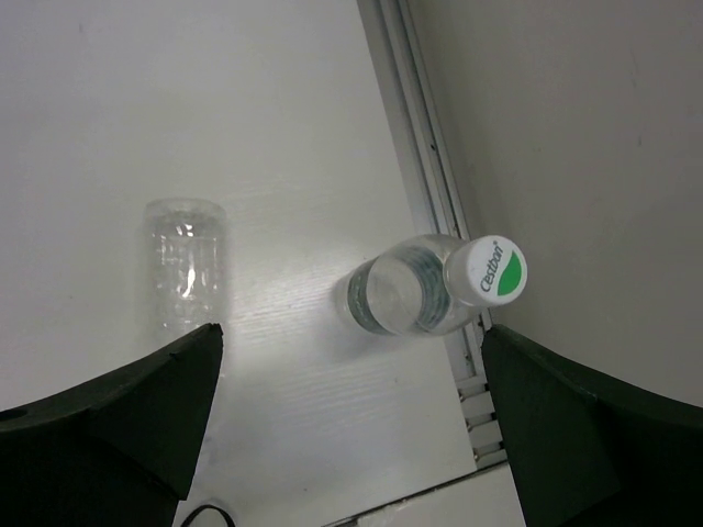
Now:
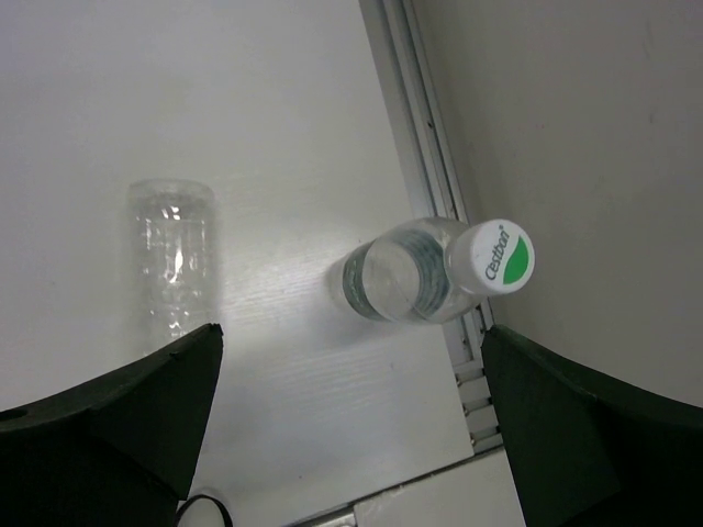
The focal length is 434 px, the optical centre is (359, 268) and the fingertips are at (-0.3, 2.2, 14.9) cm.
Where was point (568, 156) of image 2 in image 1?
[564, 178]
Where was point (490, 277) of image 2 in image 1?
[485, 289]
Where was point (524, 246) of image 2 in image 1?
[517, 260]
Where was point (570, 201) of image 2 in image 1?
[567, 221]
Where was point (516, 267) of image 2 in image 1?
[510, 280]
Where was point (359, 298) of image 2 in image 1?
[364, 312]
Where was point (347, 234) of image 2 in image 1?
[352, 251]
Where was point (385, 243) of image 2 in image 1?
[387, 259]
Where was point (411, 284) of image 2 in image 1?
[414, 299]
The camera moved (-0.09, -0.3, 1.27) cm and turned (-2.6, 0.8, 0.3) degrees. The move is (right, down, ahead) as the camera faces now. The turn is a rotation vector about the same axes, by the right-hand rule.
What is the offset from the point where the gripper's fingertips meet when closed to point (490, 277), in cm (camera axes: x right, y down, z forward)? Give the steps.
Same point in image 1: (485, 289)
Lens distortion: small, but the parallax is too slight for a reliable depth
Estimated depth ≈ 17.4 cm
Right of the camera = (x - centre x) * depth / focal length = (490 - 359) * 17.4 / 434 = 5.3 cm
Down from the camera = (y - centre y) * depth / focal length = (277 - 268) * 17.4 / 434 = 0.4 cm
From the fingertips = (right, down, depth) - fingertips = (5.3, 0.4, 17.4) - (-0.3, 2.2, 14.9) = (5.6, -1.8, 2.5) cm
Between the fingers? no
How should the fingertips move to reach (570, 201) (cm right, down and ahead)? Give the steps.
Same point in image 1: (567, 221)
Lens distortion: small
With the camera's turn undone = (567, 221) rotated by (2.6, -0.8, -0.3) degrees = (561, 200)
Disparity in x = 561 - 570 = -9 px, too small to triangulate
Estimated depth ≈ 34.0 cm
Right of the camera ≈ 16.7 cm
Down from the camera ≈ -5.3 cm
From the fingertips = (right, down, depth) - fingertips = (16.7, -5.3, 34.0) - (-0.3, 2.2, 14.9) = (17.0, -7.5, 19.1) cm
Between the fingers? no
